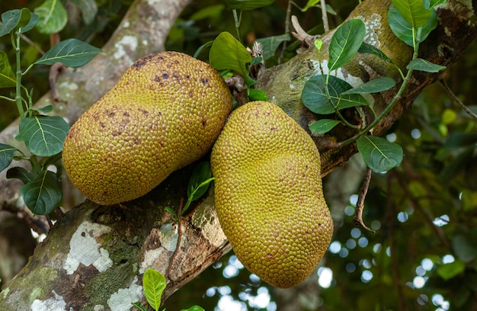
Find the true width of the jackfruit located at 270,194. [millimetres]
187 millimetres

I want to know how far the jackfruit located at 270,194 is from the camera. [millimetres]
1360 millimetres

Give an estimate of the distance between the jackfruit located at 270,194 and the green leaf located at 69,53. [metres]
0.521 metres

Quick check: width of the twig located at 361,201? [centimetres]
1.2 centimetres

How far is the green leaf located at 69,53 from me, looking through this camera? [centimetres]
157.3 centimetres

